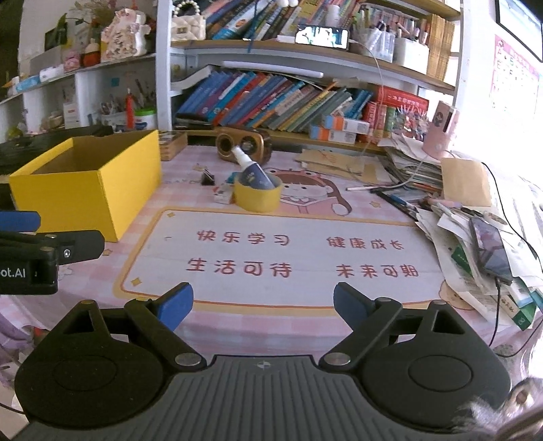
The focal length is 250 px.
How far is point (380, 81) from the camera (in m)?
0.766
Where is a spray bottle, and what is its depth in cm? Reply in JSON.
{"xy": [251, 176], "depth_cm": 44.7}
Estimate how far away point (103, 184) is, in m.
0.288
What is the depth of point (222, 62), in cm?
63.3
